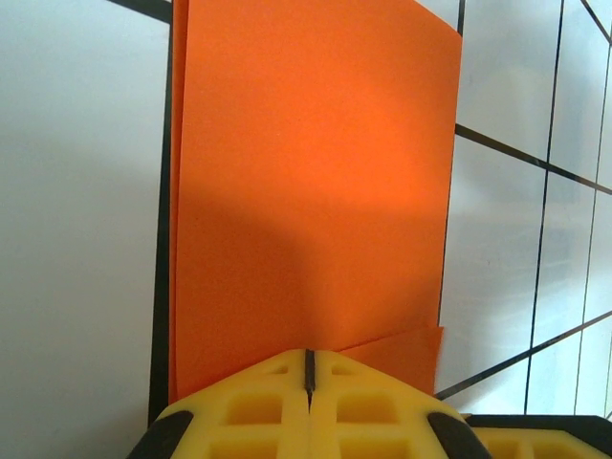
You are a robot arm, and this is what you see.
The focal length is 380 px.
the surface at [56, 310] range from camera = 2.4 in
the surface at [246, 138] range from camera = 3.1 in
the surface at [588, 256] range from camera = 10.4 in
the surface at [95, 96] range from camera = 2.4 in
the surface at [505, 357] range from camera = 7.1 in
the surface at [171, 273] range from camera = 2.8 in
